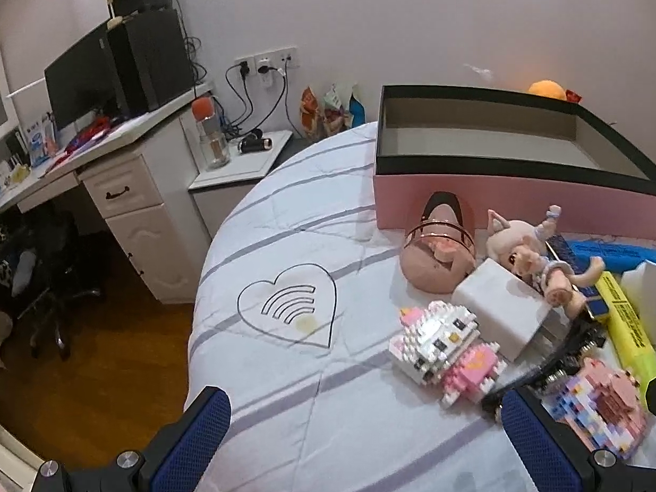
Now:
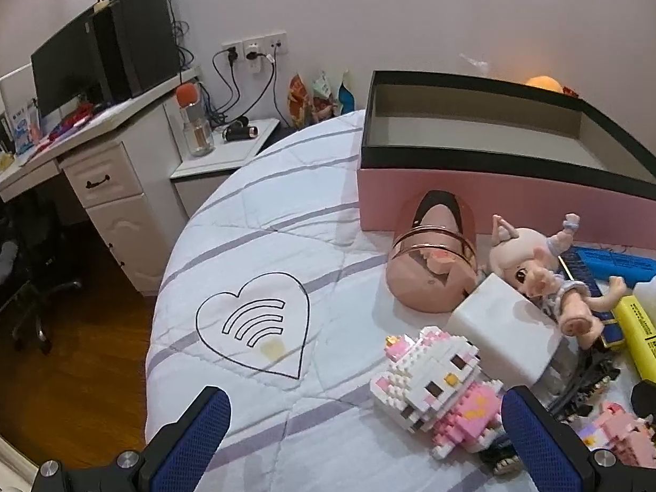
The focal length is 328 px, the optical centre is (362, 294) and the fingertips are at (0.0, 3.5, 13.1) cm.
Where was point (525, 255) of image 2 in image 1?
[515, 241]
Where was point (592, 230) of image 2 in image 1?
[583, 223]
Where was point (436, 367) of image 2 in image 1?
[441, 329]
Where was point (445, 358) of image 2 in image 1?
[448, 322]
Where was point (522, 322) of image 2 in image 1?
[514, 296]
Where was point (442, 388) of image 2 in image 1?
[446, 344]
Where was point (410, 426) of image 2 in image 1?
[422, 377]
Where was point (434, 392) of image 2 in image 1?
[440, 347]
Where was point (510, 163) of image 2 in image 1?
[507, 166]
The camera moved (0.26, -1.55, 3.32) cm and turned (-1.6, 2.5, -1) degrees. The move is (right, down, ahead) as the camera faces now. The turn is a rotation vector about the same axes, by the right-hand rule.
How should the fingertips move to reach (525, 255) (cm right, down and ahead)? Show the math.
In image 1: (515, 241)
Lens distortion: noticeable, but triangulation still works here
With the camera's turn undone = (515, 241) rotated by (1.6, -2.5, 1) degrees = (500, 235)
Parallax in x = 500 - 525 = -25 px
Pixels from centre = 500 - 362 = 138 px
Depth = (focal length * move right - pixels from centre * move ahead) / parallax = (328 * 0.26 - 138 * 3.32) / (-25) = (85.28 - 458.16) / (-25) = -372.88 / (-25) = 14.9 cm
Right of the camera: about 8.1 cm
Down from the camera: about -2.0 cm
Offset = (right, down, depth) - fingertips = (8.1, -2.0, 14.9) - (0.0, 3.5, 13.1) = (8.1, -5.5, 1.8) cm
Is that point where the fingertips would close? no
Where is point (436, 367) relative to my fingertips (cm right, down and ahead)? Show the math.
In image 1: (441, 329)
Lens distortion: small
With the camera's turn undone = (441, 329) rotated by (1.6, -2.5, 1) degrees = (425, 321)
Parallax in y = 321 - 367 = -46 px
Pixels from centre = 321 - 294 = 27 px
Depth = (focal length * move down - pixels from centre * move ahead) / parallax = (328 * (-1.55) - 27 * 3.32) / (-46) = (-508.4 - 89.64) / (-46) = -598.04 / (-46) = 13.0 cm
Right of the camera = (x - centre x) * depth / focal length = (436 - 362) * 13.0 / 328 = 2.9 cm
Down from the camera = (y - centre y) * depth / focal length = (367 - 294) * 13.0 / 328 = 2.9 cm
Offset = (right, down, depth) - fingertips = (2.9, 2.9, 13.0) - (0.0, 3.5, 13.1) = (2.9, -0.6, -0.1) cm
Is that point where the fingertips would close? maybe
